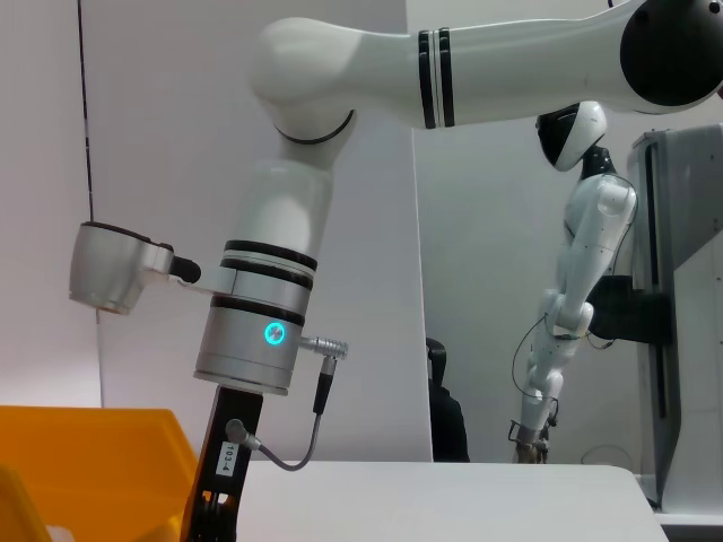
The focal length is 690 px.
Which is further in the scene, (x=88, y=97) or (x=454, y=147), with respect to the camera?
(x=454, y=147)

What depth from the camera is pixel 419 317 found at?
2.599 ft

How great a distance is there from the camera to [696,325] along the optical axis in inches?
73.13

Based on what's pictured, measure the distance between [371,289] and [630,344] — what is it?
1944 millimetres

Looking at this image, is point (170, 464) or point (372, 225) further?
point (372, 225)

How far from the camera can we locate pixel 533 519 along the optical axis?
56.2 cm

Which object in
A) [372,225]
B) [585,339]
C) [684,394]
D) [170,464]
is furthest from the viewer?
[585,339]

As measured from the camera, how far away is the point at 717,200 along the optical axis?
1870 mm

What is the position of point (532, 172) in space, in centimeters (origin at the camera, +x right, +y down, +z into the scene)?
(66.4, -37.9, 256.4)

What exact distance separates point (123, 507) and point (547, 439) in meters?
1.707

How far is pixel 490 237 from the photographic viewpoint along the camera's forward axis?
2.588m

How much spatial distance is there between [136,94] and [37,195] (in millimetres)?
176

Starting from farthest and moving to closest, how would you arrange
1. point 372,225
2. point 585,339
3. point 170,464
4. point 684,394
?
point 585,339, point 684,394, point 372,225, point 170,464

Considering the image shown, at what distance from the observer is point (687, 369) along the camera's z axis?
184.9cm

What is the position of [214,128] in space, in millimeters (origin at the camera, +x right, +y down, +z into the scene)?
(-167, -174, 824)

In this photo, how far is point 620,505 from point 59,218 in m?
0.648

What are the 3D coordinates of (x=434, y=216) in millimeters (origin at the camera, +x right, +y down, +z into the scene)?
(307, -220, 2616)

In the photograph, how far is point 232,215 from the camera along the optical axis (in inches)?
32.44

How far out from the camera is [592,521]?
0.553 m

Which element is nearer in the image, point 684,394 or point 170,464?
point 170,464

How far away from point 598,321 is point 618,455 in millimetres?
718

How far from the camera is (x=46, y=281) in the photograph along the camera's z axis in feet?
2.500

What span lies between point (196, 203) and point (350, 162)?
0.194m
